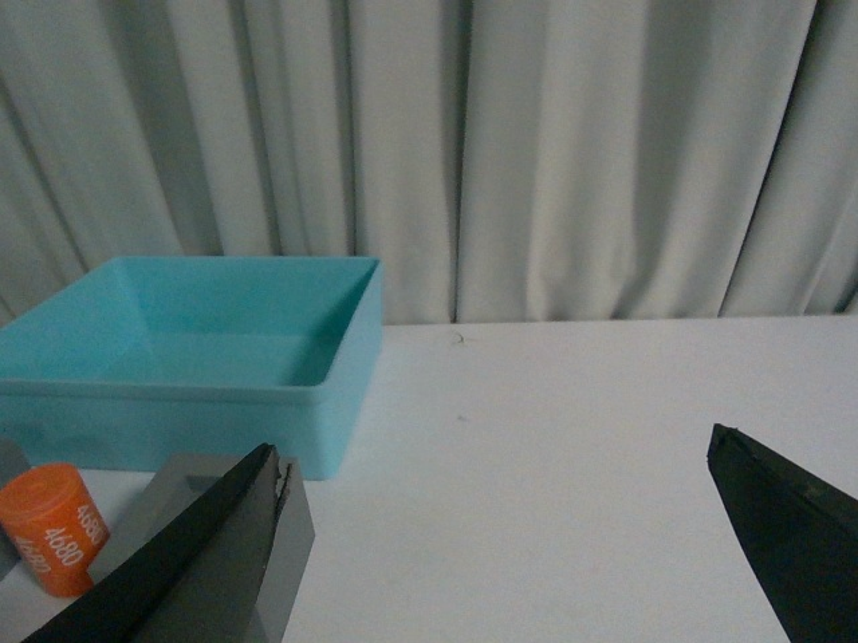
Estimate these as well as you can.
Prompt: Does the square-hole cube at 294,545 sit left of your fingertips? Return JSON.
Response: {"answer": true}

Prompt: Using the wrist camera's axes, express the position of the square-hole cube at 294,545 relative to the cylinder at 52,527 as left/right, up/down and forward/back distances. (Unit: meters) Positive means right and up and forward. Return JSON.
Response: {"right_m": 0.145, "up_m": -0.022, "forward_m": 0.027}

